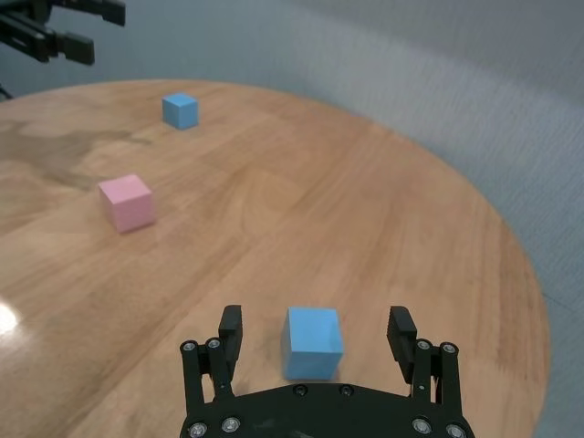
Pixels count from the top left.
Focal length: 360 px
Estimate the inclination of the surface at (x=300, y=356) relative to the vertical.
3 degrees
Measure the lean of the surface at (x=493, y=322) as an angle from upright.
90 degrees
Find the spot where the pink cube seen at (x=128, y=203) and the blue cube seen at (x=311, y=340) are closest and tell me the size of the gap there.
5.7 in
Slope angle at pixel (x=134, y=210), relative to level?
88 degrees
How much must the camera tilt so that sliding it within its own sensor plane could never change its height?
52 degrees
